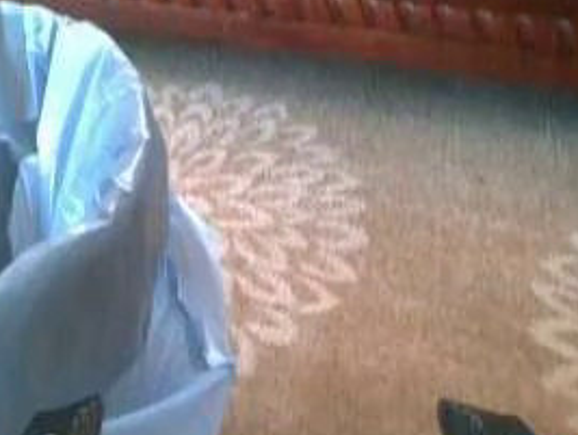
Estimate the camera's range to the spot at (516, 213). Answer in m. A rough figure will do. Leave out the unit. 0.75
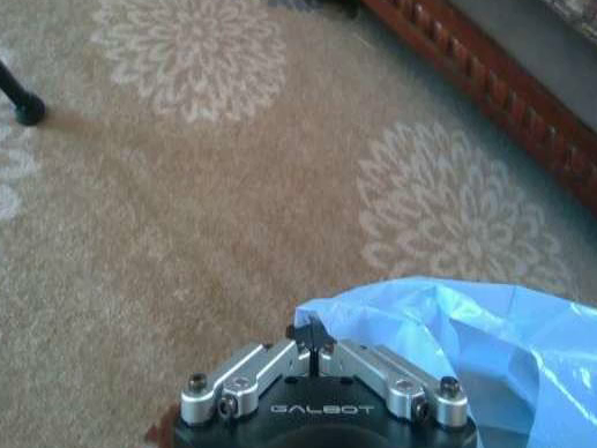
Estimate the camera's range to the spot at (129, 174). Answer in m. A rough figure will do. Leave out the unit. 0.48
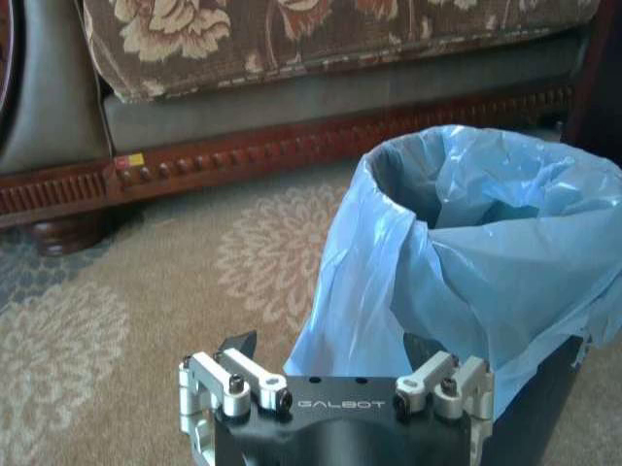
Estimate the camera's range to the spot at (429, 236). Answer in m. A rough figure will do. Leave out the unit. 0.24
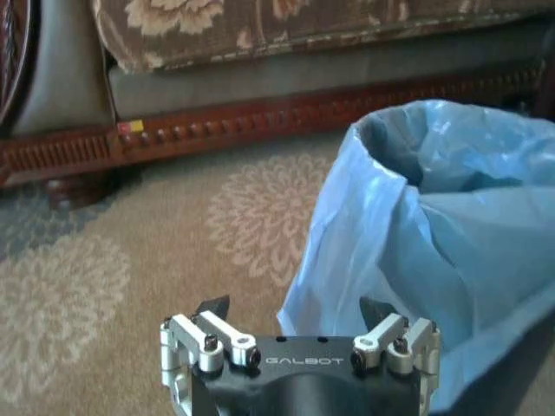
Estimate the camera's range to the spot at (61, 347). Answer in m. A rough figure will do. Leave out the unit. 0.45
